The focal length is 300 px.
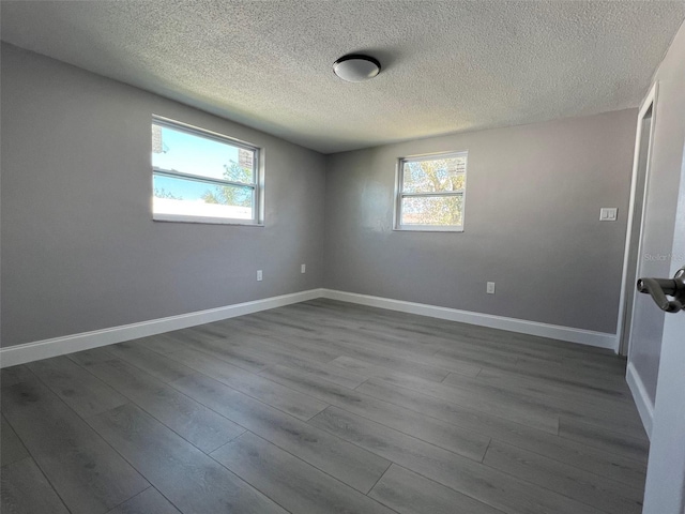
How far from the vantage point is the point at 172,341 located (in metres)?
2.68

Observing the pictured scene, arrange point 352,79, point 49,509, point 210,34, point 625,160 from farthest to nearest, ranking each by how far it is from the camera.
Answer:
point 625,160, point 352,79, point 210,34, point 49,509

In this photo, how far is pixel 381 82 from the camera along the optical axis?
2393mm

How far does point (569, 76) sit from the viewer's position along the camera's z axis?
2.19 metres

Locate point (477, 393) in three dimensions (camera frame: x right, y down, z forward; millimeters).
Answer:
(858, 865, 1905)

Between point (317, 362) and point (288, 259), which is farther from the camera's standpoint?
point (288, 259)

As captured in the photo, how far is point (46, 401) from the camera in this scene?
169cm

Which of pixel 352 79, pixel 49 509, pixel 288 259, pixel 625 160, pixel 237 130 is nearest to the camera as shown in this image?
pixel 49 509

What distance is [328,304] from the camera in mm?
4270

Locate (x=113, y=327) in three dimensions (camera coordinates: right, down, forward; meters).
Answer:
(-1.95, 0.60, 2.57)

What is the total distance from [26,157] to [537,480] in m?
3.52

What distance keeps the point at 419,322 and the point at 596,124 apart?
2575 mm

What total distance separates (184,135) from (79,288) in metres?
1.69

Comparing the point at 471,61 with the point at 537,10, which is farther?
the point at 471,61

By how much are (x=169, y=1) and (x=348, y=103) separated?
153 centimetres

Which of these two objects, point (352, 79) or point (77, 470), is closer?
point (77, 470)

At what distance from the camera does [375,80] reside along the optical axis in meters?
2.36

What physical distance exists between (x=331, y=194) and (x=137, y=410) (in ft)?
11.9

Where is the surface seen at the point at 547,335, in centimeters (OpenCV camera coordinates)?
(208, 80, 306)

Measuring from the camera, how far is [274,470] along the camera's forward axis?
1243 millimetres

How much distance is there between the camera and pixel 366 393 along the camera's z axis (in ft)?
6.14

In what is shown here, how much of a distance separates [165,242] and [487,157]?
11.5 ft

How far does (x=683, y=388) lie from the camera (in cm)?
43
